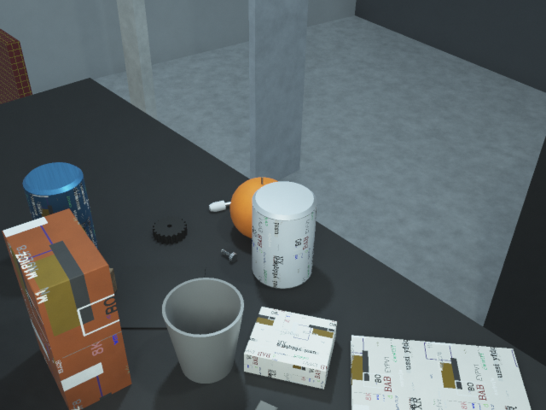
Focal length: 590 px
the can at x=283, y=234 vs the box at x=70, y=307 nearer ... the box
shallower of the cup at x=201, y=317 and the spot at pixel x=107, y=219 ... the cup at x=201, y=317
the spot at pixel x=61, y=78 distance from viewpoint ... 331.6 centimeters
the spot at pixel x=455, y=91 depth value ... 337.4 centimeters
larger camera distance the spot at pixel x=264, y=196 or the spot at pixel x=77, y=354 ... the spot at pixel x=264, y=196
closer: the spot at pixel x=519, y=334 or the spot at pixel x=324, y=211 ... the spot at pixel x=519, y=334
